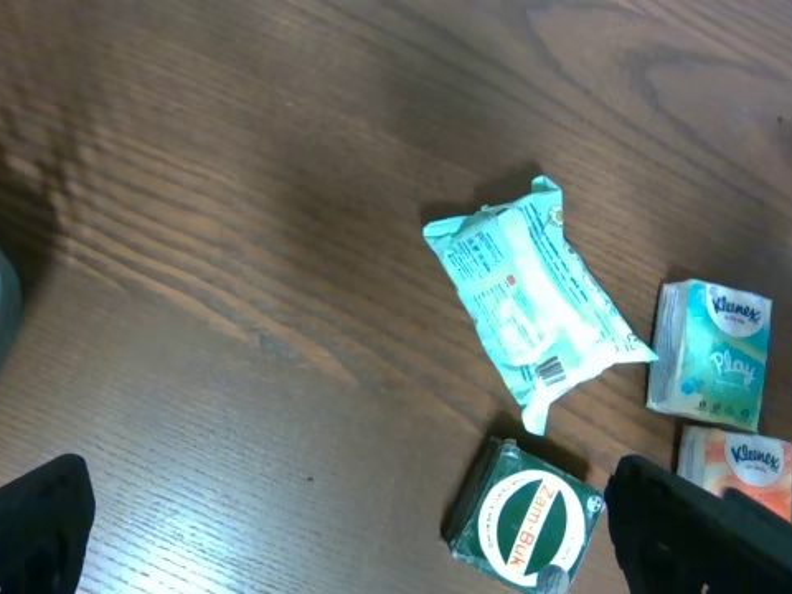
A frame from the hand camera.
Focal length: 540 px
the dark green Zam-Buk tin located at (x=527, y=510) left/right of gripper: right
the pale green wipes packet left/right of gripper: right
range to the Kleenex pack located at (x=713, y=319) from gripper tips: 277 mm
distance, fingertips to the printed barcode located at (x=548, y=370): 206 mm
fingers-to-dark green Zam-Buk tin vertical offset, tool frame: 142 mm down
gripper advance to level with the pale green wipes packet: 165 mm
depth of the dark green Zam-Buk tin: 269 mm
